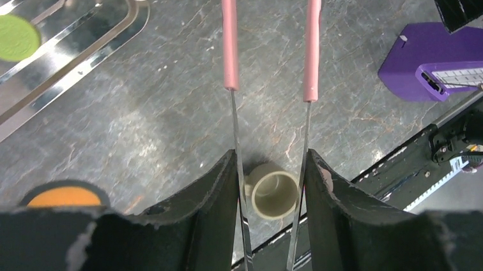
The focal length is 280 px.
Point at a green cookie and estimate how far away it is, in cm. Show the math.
Pixel: (19, 34)
Endpoints: (20, 17), (20, 60)
Span in the image = 60 - 17 = 43 px
Physical span ≈ 4.2 cm
Depth = focal length * physical span / span in the image = 280 * 4.2 / 43 = 27.3 cm
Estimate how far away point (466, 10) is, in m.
0.257
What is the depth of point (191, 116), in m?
0.348
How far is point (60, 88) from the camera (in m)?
0.285
